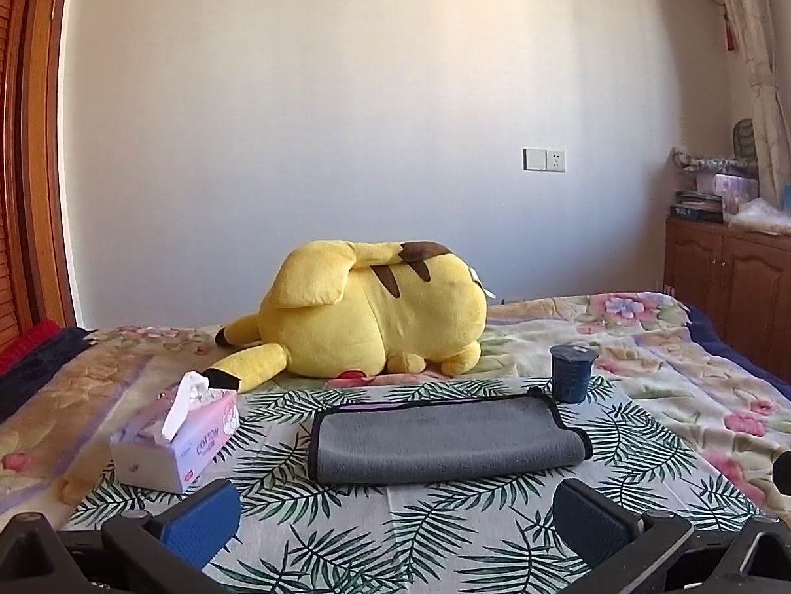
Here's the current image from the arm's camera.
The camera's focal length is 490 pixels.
Query: Suppose a coordinate system puts the dark blue cup at a lower x than the yellow plush toy. Toward which image side, left or right, does x increase?
(1) right
(2) left
Result: 2
Query: If I flick the dark blue cup sideways toward whichever left-or-right border of the image is farthest, does it go left or right?
(1) left
(2) right
Result: 1
